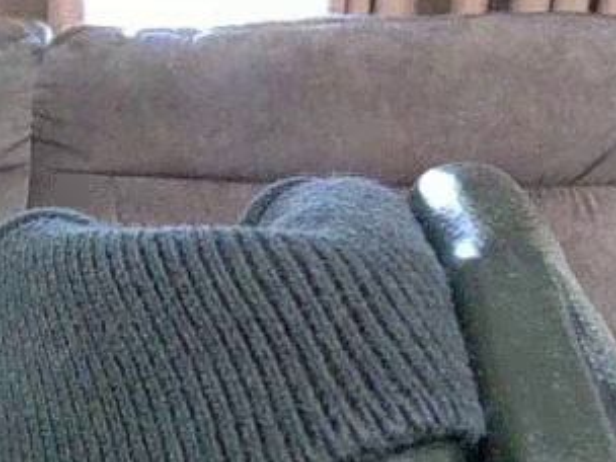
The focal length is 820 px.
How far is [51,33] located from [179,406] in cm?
104.6

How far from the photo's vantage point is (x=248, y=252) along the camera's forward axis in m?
0.063

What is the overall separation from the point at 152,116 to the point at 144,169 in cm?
5.9

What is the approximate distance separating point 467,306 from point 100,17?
3.635 ft

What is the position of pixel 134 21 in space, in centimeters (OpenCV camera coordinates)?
(-23.0, -27.6, 110.9)

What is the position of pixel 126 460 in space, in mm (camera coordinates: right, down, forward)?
(-13, 17, 61)

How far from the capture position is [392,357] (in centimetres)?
6.1

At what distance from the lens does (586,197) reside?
39.00 inches

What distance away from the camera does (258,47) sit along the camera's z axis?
937 mm

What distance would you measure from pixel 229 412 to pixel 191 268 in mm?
11

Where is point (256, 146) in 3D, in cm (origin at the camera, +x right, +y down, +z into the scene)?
(-5.8, -9.3, 93.7)

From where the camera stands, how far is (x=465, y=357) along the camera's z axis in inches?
2.52

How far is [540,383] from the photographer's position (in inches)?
2.46

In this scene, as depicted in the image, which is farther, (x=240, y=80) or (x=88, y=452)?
(x=240, y=80)

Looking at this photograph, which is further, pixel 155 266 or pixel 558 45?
pixel 558 45

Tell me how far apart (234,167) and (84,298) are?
0.876 m

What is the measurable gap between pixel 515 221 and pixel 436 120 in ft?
2.924

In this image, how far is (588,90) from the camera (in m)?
0.983

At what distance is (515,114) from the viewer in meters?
0.968

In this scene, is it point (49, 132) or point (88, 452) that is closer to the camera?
point (88, 452)

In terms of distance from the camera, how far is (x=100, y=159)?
933mm
